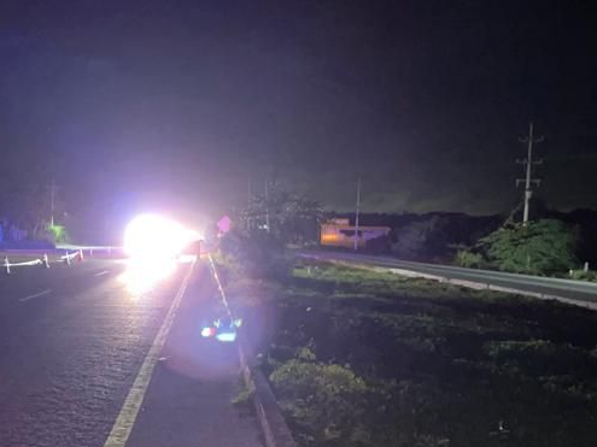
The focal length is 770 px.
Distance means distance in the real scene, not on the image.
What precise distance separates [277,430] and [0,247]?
69464 mm

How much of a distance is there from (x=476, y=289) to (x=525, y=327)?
13220mm

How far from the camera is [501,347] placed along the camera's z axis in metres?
12.5

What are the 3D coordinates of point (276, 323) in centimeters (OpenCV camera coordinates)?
(-44, 199, 1519)

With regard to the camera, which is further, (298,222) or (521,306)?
(298,222)

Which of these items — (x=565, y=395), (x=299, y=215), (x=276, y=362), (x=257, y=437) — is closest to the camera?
(x=257, y=437)

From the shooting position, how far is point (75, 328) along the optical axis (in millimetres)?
13550

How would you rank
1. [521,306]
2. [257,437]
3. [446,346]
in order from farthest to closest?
1. [521,306]
2. [446,346]
3. [257,437]

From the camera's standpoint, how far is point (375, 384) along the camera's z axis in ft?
29.1

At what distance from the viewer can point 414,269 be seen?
158 feet

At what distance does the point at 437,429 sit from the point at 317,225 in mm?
52672

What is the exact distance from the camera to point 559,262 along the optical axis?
4809 cm

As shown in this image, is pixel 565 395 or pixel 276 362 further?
pixel 276 362

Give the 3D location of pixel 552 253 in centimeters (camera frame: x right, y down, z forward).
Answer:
(1473, 192, 4804)

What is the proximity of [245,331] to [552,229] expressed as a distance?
38.0 meters

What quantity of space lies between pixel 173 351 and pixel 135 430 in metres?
4.74

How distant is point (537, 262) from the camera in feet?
158

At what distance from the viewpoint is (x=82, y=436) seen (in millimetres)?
6438

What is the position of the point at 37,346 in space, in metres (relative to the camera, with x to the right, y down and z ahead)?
(-3.98, 1.88, 11.25)

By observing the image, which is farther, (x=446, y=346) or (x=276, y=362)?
(x=446, y=346)

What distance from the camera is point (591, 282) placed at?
3965 cm

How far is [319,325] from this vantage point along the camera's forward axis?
1508 centimetres

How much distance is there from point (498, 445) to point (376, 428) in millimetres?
1010
